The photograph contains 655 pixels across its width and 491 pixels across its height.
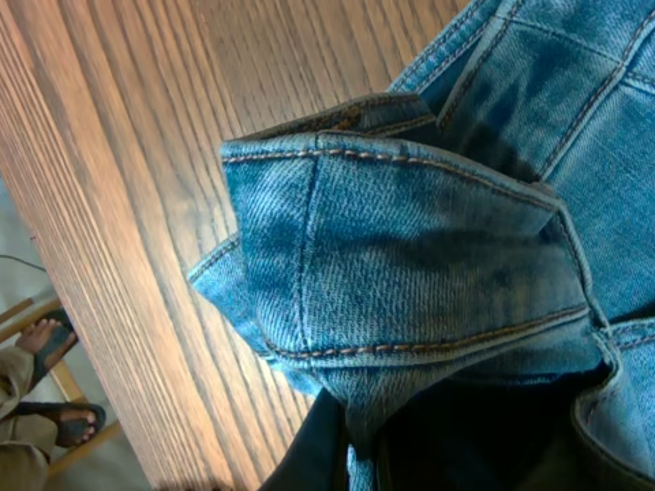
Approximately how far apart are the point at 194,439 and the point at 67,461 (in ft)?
3.521

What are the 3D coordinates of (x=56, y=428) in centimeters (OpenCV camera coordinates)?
(-62.7, 42.7, 107.9)

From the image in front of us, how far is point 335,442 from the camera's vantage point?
0.226ft

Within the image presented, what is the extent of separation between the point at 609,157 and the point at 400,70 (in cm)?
7.4

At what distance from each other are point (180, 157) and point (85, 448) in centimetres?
118.7

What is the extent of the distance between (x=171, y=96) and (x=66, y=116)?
60mm

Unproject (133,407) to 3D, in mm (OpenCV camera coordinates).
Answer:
(-108, 90, 256)

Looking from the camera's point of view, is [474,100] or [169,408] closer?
[474,100]

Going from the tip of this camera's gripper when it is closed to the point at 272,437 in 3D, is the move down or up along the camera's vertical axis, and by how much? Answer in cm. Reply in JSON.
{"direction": "down", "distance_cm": 6.2}

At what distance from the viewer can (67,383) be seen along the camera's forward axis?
45.52 inches

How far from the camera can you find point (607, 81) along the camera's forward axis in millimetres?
124

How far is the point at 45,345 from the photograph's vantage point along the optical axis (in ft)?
3.545

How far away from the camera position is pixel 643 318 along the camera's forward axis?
134 mm

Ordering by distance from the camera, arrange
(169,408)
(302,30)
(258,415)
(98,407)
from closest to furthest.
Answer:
(302,30)
(258,415)
(169,408)
(98,407)

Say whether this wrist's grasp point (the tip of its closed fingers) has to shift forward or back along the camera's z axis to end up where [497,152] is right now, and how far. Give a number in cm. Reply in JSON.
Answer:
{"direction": "forward", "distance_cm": 4.8}

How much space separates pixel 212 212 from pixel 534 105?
0.135 m

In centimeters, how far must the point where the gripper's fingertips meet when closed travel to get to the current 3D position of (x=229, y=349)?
13.5

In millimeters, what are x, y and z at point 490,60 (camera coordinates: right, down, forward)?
(52, -59, 137)

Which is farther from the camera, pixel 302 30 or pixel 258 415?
pixel 258 415

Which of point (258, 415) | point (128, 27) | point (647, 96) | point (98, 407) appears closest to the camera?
point (647, 96)

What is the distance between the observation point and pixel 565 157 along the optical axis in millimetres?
133

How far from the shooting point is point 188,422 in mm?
242

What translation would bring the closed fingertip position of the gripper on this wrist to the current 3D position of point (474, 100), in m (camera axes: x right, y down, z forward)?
(0.041, -0.082, 0.047)

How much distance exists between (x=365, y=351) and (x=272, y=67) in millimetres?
129

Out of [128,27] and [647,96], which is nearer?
[647,96]

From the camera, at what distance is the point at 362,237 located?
0.084 meters

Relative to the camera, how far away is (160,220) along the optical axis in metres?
0.211
